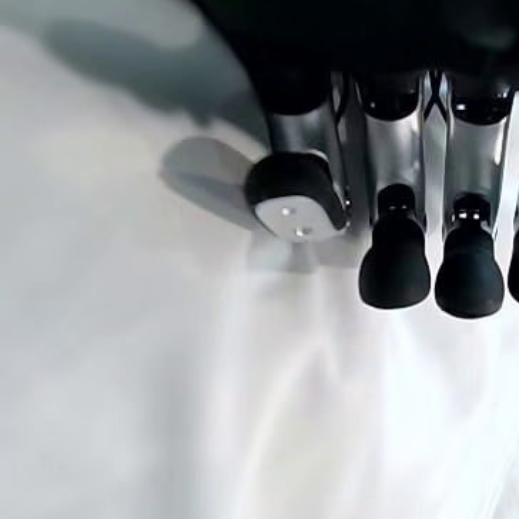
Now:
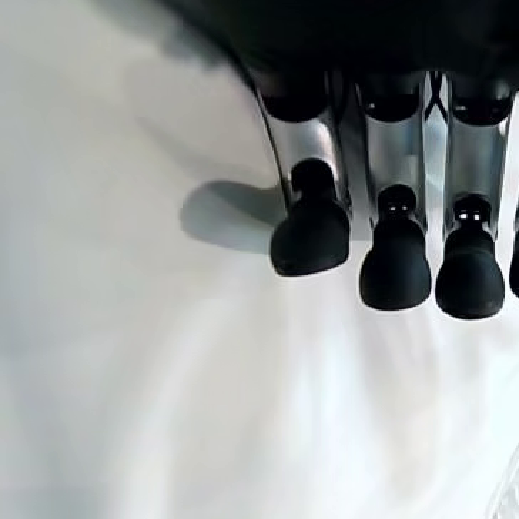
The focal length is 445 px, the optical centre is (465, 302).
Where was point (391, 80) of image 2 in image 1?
on the gripper
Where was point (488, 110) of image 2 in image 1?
on the gripper
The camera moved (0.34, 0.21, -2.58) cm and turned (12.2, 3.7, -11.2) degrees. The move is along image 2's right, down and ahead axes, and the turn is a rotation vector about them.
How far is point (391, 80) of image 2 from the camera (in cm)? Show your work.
Match in image 1: it moves with the camera, so can't triangulate
Depth by eye ≈ 9.7 cm
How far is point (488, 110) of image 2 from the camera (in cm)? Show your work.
Match in image 1: it moves with the camera, so can't triangulate
Depth by eye ≈ 10.9 cm
